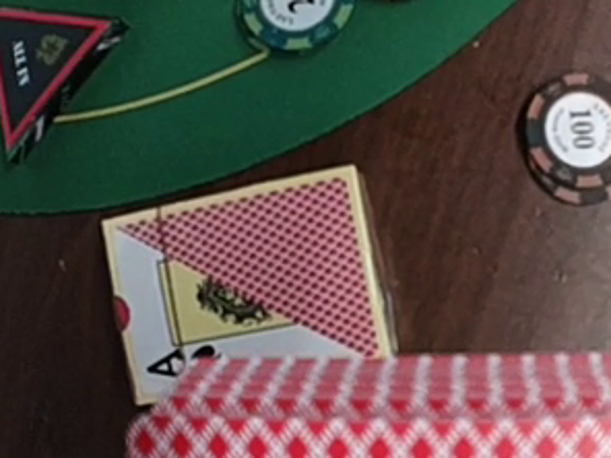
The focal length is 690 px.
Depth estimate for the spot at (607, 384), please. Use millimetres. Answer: It's 65 mm away.
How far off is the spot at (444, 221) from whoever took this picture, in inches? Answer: The camera is 9.3 in from the spot at (444, 221).
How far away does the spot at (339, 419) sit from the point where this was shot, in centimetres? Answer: 6.2 cm or so.
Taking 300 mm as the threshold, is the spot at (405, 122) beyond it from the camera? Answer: no
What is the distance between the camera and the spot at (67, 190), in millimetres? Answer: Close to 259 mm.
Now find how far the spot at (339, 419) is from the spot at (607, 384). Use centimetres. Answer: It comes to 2.8 cm.
